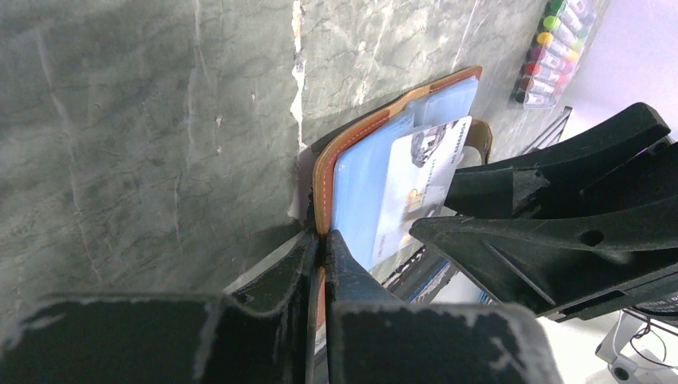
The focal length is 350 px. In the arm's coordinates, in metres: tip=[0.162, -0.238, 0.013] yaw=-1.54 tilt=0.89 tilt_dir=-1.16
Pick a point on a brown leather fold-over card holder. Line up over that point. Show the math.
Brown leather fold-over card holder: at (352, 140)
Where the gripper would land: (304, 223)
Error right in the image ≈ 0.020 m
Error up in the image ≈ 0.037 m
Image right, in the arm's axes = (cos(yaw), sin(yaw)) = (cos(-1.54), sin(-1.54)) = (0.031, -1.000)
Image up, in the arm's axes = (-sin(yaw), cos(yaw)) = (1.000, 0.031)
Move = error right × image right + error up × image up = 0.020 × (0.031, -1.000) + 0.037 × (1.000, 0.031) = (0.038, -0.019) m
Target = tip + move = (0.162, -0.238) + (0.038, -0.019) = (0.200, -0.257) m
Length of the move = √(0.038² + (-0.019)²) = 0.042 m
Lined up before the move (within 0.02 m)? 0.042 ≥ 0.02, so no
